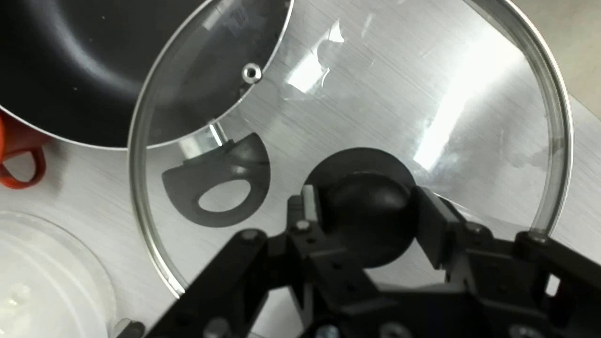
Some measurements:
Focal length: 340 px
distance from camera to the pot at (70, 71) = 0.32 m
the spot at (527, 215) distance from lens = 0.39 m
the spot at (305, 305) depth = 0.11 m
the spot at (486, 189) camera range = 0.38 m
